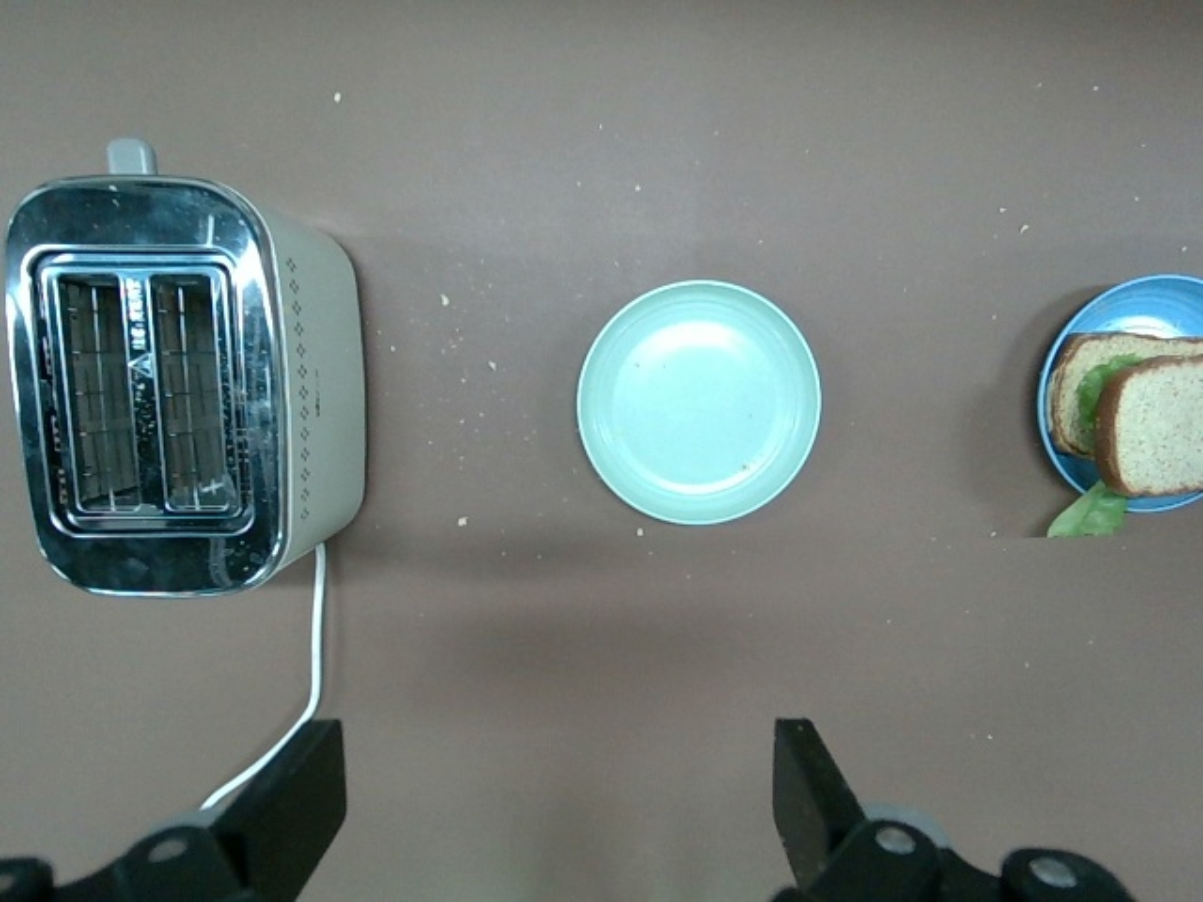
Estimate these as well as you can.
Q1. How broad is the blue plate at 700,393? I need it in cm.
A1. 19.9 cm

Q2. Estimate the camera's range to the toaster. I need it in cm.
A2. 44.0 cm

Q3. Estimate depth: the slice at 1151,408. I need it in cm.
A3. 55.1 cm

